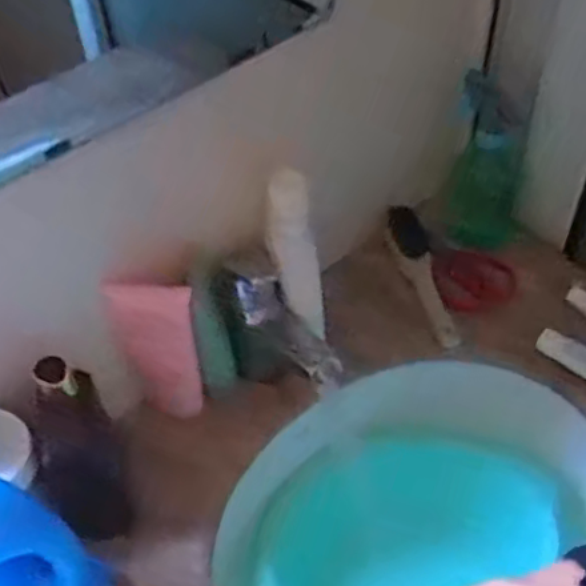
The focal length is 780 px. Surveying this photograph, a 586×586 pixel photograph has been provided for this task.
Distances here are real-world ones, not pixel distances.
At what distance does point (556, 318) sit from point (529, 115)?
235mm

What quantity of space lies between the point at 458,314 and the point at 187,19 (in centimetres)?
79.5

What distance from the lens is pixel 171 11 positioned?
1.398 m

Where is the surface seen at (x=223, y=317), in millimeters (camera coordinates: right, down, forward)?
(-67, 26, 776)

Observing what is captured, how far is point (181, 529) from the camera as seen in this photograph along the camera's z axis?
0.705 metres

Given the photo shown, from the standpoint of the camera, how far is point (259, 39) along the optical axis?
4.085 ft

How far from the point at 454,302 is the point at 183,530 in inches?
15.05

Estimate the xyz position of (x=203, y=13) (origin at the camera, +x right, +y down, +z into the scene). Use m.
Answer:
(-0.139, -0.437, 1.335)

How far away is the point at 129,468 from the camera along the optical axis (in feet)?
2.392

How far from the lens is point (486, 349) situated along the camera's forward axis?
82.8cm

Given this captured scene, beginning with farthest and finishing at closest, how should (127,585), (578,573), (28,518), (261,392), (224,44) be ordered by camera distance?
(224,44) → (261,392) → (127,585) → (28,518) → (578,573)

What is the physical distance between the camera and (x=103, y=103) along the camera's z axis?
115.1 cm

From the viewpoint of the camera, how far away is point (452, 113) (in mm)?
899

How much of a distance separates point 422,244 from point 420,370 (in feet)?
0.532

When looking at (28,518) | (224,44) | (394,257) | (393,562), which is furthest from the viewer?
(224,44)

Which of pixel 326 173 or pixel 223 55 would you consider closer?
pixel 326 173

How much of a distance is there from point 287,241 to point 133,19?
0.939 meters

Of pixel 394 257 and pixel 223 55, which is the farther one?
pixel 223 55

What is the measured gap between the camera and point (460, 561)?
727 millimetres

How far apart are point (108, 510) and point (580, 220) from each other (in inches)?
23.82

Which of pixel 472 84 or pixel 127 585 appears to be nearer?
pixel 127 585

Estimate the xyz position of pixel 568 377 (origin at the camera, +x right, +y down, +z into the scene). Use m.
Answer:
(0.290, 0.089, 0.797)

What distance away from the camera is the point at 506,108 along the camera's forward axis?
893 millimetres
